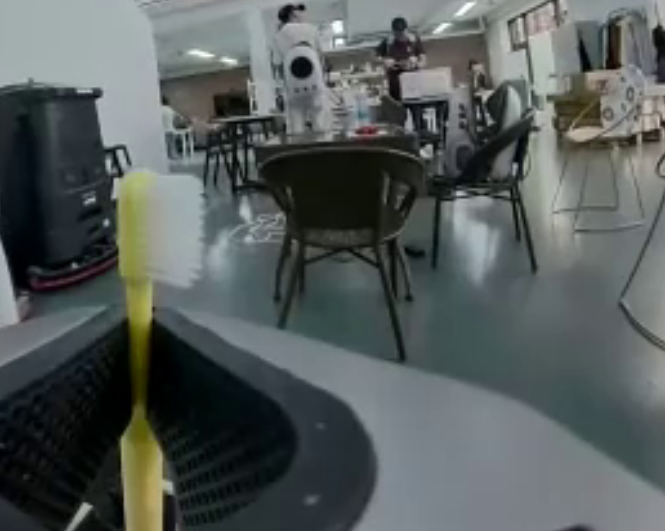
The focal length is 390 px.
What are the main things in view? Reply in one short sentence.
In view are a yellow brush, a dark basket, chairs, tables, a large black bin and some people in the background.
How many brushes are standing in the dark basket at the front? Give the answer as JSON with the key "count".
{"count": 1}
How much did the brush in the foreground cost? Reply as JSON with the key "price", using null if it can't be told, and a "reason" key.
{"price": null, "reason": "The photo can't show what the brush cost."}
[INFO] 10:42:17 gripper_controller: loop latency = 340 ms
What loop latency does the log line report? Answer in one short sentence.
The log line reports a loop latency of 340 ms.
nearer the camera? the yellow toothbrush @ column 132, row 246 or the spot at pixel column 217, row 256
The yellow toothbrush @ column 132, row 246 is in front.
